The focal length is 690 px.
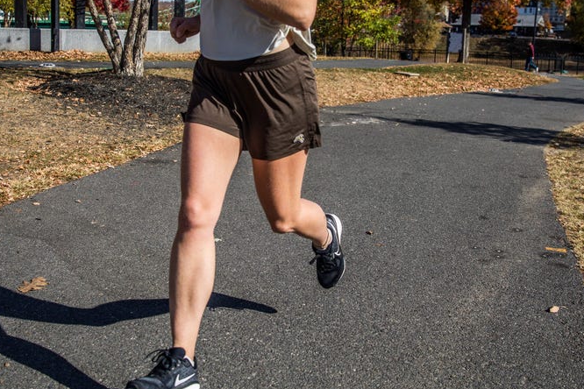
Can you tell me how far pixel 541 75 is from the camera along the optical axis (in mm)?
25886

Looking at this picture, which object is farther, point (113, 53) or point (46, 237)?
point (113, 53)

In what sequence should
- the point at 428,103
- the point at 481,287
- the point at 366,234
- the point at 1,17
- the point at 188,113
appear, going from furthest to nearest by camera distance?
the point at 1,17, the point at 428,103, the point at 366,234, the point at 481,287, the point at 188,113

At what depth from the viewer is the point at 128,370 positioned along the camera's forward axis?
8.96 ft

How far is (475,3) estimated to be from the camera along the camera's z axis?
24.6 meters

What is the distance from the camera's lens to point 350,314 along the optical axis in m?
3.39

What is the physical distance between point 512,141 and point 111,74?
20.8ft

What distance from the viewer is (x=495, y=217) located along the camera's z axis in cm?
545

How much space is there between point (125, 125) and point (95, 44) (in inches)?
524

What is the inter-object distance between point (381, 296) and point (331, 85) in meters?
11.5

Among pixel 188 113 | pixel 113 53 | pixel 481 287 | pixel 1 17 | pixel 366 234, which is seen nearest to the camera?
pixel 188 113

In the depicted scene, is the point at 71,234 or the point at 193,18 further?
the point at 71,234

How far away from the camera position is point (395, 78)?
1747cm

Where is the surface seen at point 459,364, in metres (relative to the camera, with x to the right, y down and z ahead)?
(0.69, 0.71, 2.95)

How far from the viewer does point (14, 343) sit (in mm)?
2900

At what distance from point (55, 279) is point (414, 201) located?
3.16m

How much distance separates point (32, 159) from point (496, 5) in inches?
821

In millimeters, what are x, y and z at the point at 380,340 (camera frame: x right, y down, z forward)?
(390, 649, 3131)

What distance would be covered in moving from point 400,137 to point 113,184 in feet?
15.1

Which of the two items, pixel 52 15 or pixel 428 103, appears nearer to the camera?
pixel 428 103

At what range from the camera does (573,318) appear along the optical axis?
349 cm

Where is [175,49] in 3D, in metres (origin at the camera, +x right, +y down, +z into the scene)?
(-4.16, -5.20, 24.44)

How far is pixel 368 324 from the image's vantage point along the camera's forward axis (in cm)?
330
